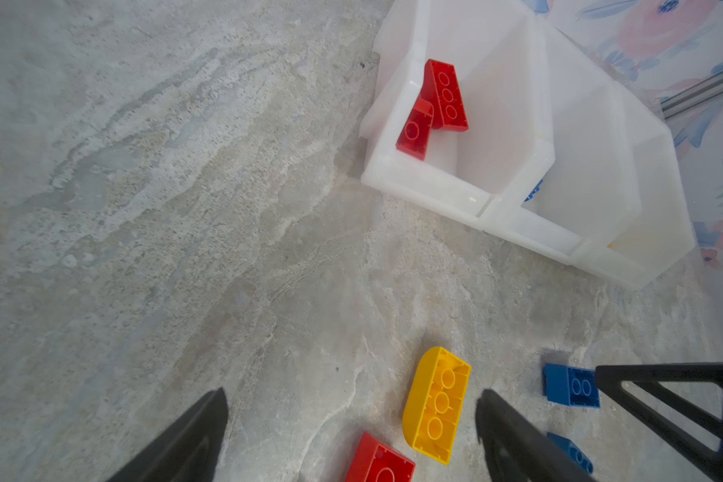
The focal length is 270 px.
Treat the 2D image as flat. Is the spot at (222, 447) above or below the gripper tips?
below
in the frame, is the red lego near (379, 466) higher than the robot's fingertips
no
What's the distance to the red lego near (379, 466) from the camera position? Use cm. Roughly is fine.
17 cm
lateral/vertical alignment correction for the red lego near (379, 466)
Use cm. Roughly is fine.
right by 2 cm and down by 10 cm
